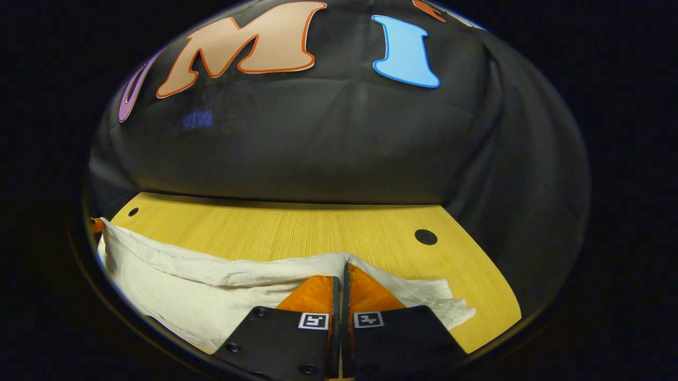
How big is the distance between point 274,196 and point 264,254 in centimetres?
14.9

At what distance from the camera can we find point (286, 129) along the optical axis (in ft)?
0.900

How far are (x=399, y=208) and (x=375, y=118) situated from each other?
257 millimetres

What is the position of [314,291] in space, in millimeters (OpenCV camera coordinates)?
(-17, 73, 96)

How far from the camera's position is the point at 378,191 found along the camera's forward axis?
14.84 inches

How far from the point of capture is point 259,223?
326mm

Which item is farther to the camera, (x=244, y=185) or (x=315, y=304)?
(x=244, y=185)

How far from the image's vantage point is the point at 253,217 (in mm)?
342

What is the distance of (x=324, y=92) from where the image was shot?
9.84 inches

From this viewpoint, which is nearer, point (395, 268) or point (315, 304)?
point (315, 304)

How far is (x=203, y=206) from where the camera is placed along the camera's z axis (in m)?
0.344

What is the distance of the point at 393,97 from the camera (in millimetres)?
269

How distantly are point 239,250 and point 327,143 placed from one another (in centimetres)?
27.3

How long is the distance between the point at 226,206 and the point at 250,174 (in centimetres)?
14.2

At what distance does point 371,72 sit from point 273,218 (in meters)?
0.395

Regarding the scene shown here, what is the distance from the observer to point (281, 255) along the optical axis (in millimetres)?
257

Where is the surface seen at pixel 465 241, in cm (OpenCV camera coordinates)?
(29.4, 12.2, 30.4)

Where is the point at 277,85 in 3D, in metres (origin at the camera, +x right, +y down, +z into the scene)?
(-0.110, -0.219, 0.227)

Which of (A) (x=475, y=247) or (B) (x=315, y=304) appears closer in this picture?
(B) (x=315, y=304)

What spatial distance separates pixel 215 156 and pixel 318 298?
345 millimetres

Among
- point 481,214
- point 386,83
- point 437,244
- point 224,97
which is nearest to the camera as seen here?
point 224,97

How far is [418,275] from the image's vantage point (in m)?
0.230

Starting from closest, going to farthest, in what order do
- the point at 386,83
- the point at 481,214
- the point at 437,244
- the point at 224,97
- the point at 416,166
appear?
the point at 224,97, the point at 386,83, the point at 437,244, the point at 416,166, the point at 481,214
